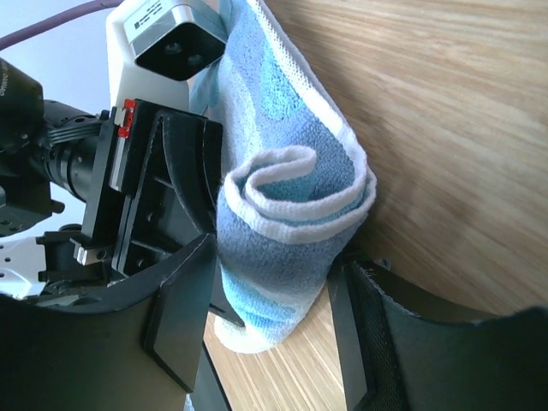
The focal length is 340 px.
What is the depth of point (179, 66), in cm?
19.1
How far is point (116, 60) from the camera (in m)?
0.175
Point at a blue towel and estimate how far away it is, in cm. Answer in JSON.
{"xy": [297, 193], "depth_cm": 12.2}
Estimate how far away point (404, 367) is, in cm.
6.3
